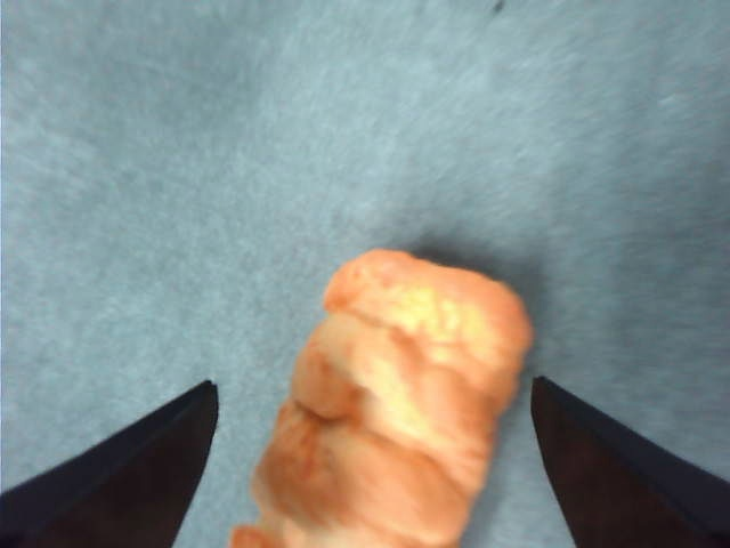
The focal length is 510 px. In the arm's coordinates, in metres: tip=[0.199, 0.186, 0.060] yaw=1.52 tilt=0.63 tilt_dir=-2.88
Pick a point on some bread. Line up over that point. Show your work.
Bread: pixel (399, 400)
Where the gripper would land: (378, 395)
Offset right in the image ≈ 0.006 m
Offset up in the image ≈ -0.002 m
Image right, in the arm's axes = (cos(yaw), sin(yaw)) = (cos(1.52), sin(1.52)) = (0.051, 0.999)
Image up, in the arm's axes = (-sin(yaw), cos(yaw)) = (-0.999, 0.051)
Move = offset right · image right + offset up · image up = 0.006 · (0.051, 0.999) + (-0.002) · (-0.999, 0.051) = (0.002, 0.006) m
Goal = tip + move = (0.199, 0.186) + (0.002, 0.006) = (0.201, 0.192) m
Length of the move = √(0.002² + 0.006²) = 0.006 m
Already lined up (within 0.02 m)? 0.006 < 0.02, so yes
